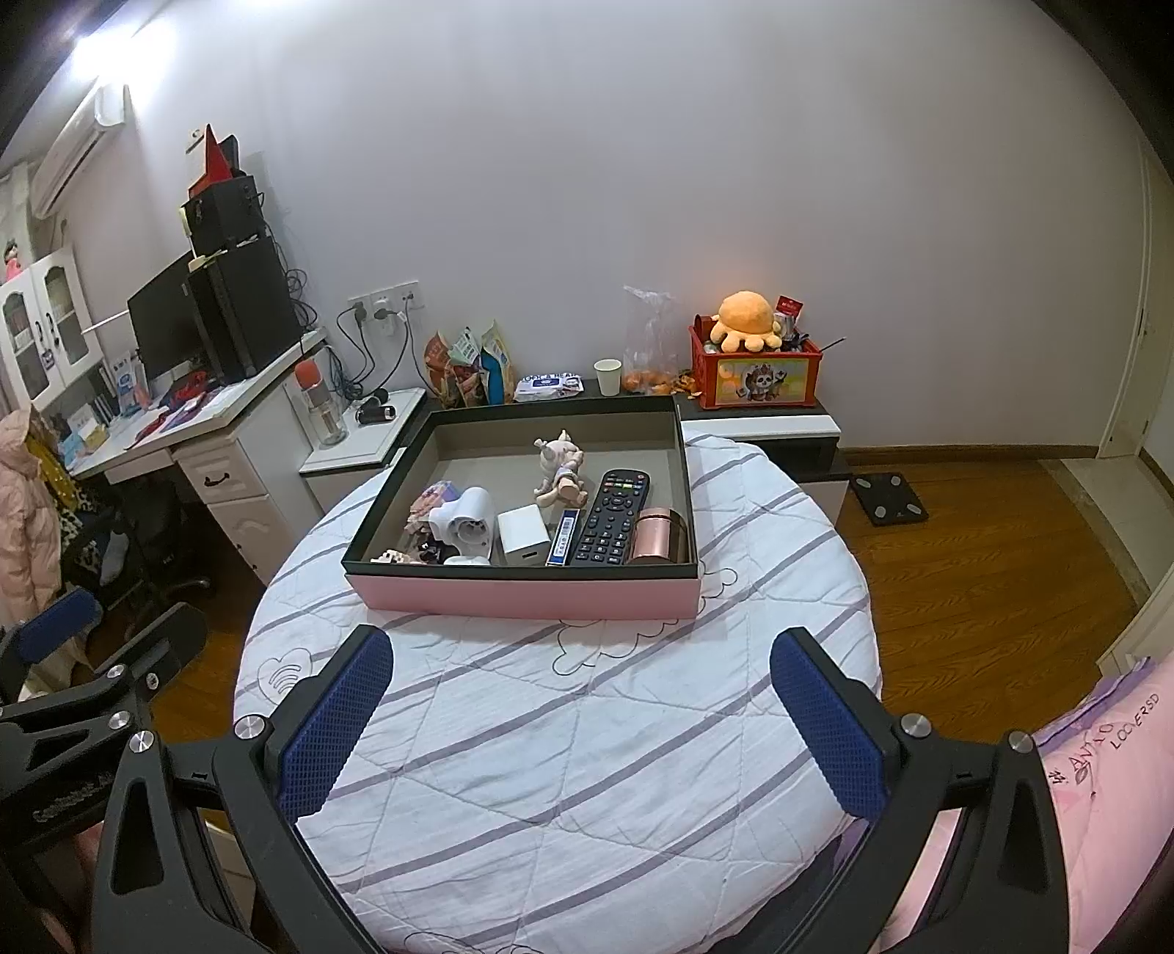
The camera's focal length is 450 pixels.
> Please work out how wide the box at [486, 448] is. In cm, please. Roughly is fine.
roughly 30 cm
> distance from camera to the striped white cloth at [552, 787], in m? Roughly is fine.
I'd estimate 0.24 m.
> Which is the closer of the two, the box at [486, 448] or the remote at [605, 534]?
The remote is closer to the camera.
